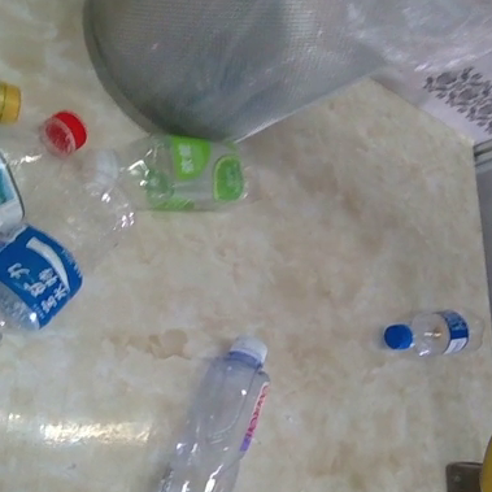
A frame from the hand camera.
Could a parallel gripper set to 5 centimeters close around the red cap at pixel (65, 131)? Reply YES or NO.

YES

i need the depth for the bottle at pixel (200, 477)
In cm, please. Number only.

41.0

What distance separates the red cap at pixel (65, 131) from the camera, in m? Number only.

0.398

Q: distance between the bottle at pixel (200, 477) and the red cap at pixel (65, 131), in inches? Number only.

11.6

